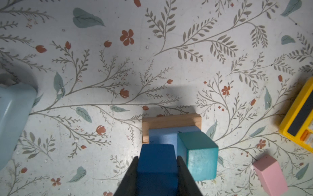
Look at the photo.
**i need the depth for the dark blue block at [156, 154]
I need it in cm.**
9.5 cm

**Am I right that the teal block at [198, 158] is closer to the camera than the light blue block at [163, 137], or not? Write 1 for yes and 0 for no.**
1

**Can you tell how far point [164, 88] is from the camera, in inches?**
5.7 in

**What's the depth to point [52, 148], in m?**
0.142 m

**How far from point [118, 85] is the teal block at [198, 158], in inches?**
4.4 in

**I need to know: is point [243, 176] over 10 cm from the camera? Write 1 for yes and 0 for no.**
1

